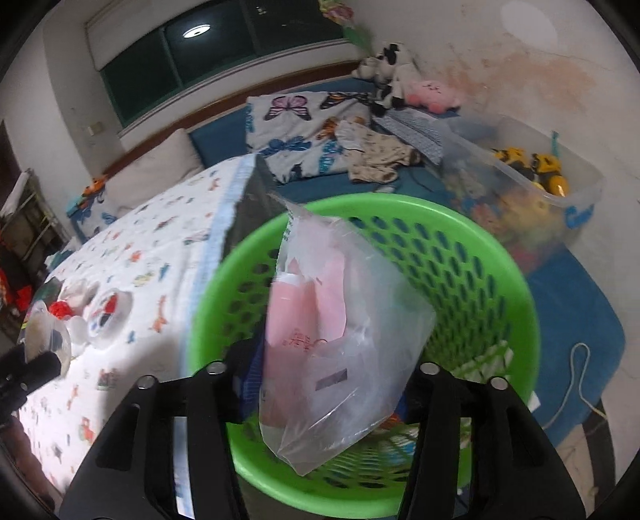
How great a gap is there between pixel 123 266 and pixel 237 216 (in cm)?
23.2

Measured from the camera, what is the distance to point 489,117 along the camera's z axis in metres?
0.588

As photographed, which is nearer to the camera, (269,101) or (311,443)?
(311,443)

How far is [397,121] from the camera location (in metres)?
0.907

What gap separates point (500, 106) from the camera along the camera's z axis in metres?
0.526

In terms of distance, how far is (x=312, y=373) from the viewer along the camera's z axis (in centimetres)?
8.7

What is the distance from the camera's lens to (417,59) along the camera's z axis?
786 mm

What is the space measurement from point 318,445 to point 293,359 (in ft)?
0.127

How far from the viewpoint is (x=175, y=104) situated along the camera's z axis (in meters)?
1.383

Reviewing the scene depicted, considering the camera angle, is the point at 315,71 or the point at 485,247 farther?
the point at 315,71

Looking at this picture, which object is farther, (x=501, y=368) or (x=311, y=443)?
(x=501, y=368)

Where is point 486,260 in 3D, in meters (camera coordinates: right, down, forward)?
(0.145, 0.002, 0.184)

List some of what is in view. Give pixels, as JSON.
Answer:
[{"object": "dark window", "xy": [224, 52]}]

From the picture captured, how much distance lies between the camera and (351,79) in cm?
101.4

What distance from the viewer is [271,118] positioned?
96.9 centimetres

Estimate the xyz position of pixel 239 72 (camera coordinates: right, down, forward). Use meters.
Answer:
(-0.606, -1.369, 1.363)

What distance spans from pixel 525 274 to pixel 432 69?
0.917 meters

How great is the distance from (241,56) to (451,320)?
2.136 metres
